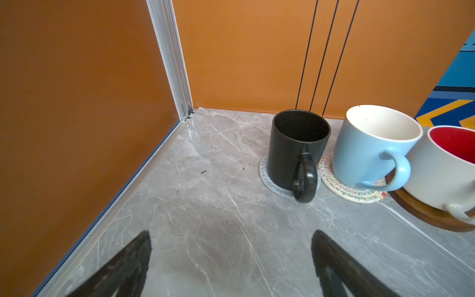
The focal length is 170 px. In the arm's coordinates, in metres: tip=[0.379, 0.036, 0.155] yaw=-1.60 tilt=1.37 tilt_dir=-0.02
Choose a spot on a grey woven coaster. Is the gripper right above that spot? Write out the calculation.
Grey woven coaster: pixel (265, 177)
Spot straight below the gripper: below the picture
Offset right in the picture ≈ 0.058 m
Offset up in the picture ≈ 0.160 m
Picture right, in the arm's axes = (cos(yaw), sin(yaw)) = (cos(-1.60), sin(-1.60)) = (-0.029, -1.000)
Picture up, in the arm's axes = (-sin(yaw), cos(yaw)) = (1.000, -0.029)
Move = offset right × picture right + offset up × picture up = 0.058 × (-0.029, -1.000) + 0.160 × (1.000, -0.029) = (0.158, -0.063) m
Goal = tip + move = (0.379, 0.036) + (0.158, -0.063) = (0.537, -0.027) m
Distance to move = √(0.158² + (-0.063)²) = 0.170 m
Lined up (within 0.02 m)? 0.170 ≥ 0.02, so no
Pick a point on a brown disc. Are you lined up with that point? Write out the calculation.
Brown disc: pixel (416, 210)
Spot straight below the gripper: below the picture
Offset right in the picture ≈ 0.262 m
Offset up in the picture ≈ 0.088 m
Picture right, in the arm's axes = (cos(yaw), sin(yaw)) = (cos(-1.60), sin(-1.60)) = (-0.029, -1.000)
Picture up, in the arm's axes = (-sin(yaw), cos(yaw)) = (1.000, -0.029)
Move = offset right × picture right + offset up × picture up = 0.262 × (-0.029, -1.000) + 0.088 × (1.000, -0.029) = (0.080, -0.265) m
Goal = tip + move = (0.379, 0.036) + (0.080, -0.265) = (0.459, -0.229) m
Distance to move = √(0.080² + (-0.265)²) = 0.277 m
Lined up (within 0.02 m)? 0.277 ≥ 0.02, so no
